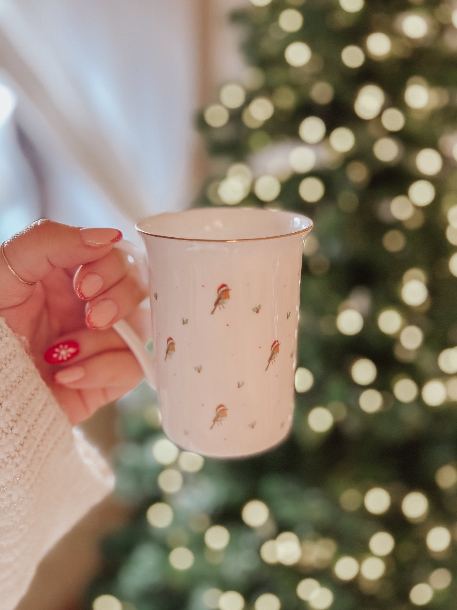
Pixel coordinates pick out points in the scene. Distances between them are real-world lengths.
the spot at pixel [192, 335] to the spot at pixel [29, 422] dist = 9 cm
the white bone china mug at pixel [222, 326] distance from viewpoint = 32 cm
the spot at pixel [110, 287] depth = 36 cm
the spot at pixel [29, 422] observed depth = 34 cm
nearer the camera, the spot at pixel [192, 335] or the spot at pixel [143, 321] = the spot at pixel [192, 335]
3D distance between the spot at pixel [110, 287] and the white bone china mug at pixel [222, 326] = 7 cm
